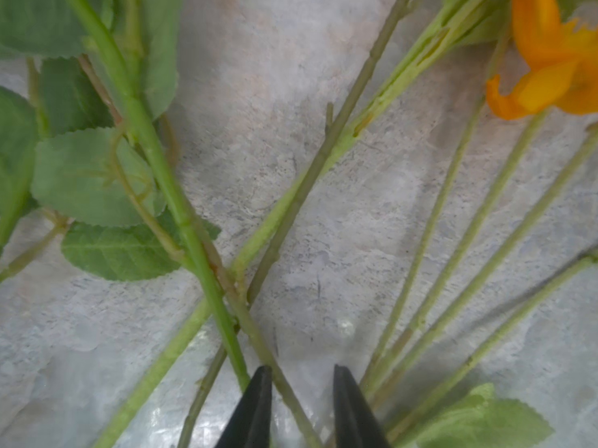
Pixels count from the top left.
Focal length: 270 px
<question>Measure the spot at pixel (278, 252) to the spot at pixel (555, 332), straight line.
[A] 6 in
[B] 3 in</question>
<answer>A</answer>
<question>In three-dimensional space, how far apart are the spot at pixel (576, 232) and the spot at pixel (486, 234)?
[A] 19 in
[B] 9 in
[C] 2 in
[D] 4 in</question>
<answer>C</answer>
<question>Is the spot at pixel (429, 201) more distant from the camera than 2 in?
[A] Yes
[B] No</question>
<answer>A</answer>
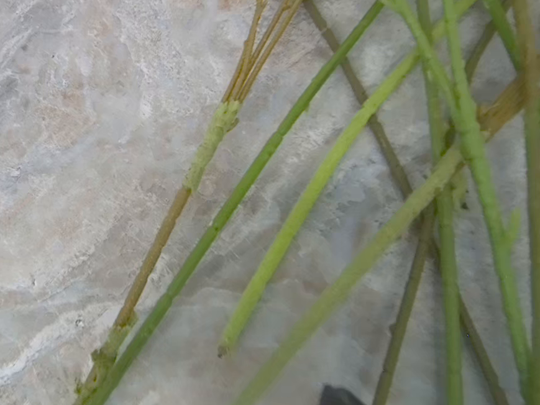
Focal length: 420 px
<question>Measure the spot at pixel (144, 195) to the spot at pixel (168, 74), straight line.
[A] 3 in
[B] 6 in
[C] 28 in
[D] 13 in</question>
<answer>A</answer>
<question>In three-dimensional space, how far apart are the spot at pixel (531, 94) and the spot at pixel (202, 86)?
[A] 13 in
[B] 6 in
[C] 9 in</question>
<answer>B</answer>
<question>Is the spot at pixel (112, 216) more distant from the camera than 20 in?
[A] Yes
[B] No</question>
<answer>B</answer>
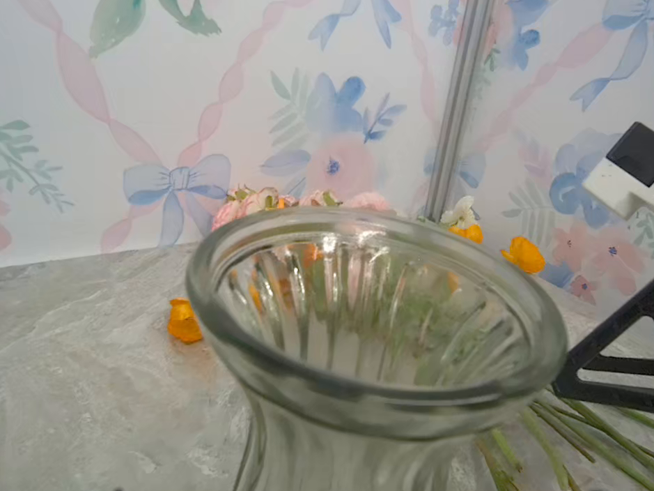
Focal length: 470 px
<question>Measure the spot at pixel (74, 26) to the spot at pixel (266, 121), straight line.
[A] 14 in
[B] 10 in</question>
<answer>B</answer>
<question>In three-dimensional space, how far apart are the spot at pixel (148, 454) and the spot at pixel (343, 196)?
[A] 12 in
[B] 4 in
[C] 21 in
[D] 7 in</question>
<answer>C</answer>
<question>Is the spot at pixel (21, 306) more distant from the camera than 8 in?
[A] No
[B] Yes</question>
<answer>B</answer>
